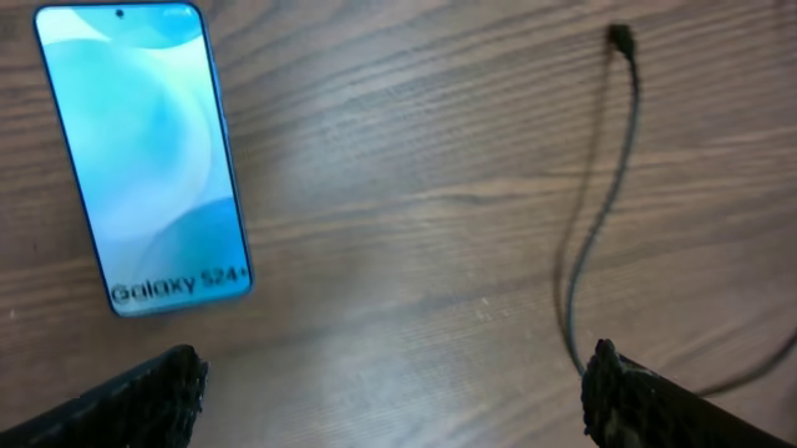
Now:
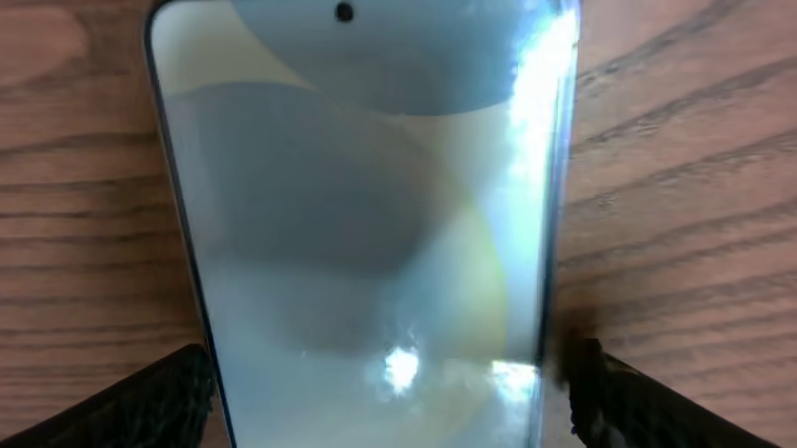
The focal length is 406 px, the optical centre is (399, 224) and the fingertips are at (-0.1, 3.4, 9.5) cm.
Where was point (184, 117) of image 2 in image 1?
[55, 56]
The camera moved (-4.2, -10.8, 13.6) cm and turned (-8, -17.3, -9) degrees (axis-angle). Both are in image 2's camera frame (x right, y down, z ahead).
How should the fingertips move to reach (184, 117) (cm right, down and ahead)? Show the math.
In image 1: (55, 56)
Lens distortion: small
With the camera's turn undone = (55, 56) rotated by (8, 17.3, 9) degrees = (240, -17)
Parallax in y = -17 − 117 = -134 px
Pixels from centre = -17 − 224 = -241 px
Depth = (focal length × move down − pixels from centre × move ahead) ÷ parallax = (406 × (-10.8) − (-241) × 13.6) ÷ (-134) = (-4384.8 − (-3277.6)) ÷ (-134) = -1107.2 ÷ (-134) = 8.3 cm
Right of the camera = (x − centre x) × depth ÷ focal length = (184 − 399) × 8.3 ÷ 406 = -4.4 cm
Down from the camera = (y − centre y) × depth ÷ focal length = (117 − 224) × 8.3 ÷ 406 = -2.2 cm
Offset = (right, down, depth) − fingertips = (-4.4, -2.2, 8.3) − (-0.1, 3.4, 9.5) = (-4.3, -5.6, -1.2) cm
Between the fingers? no
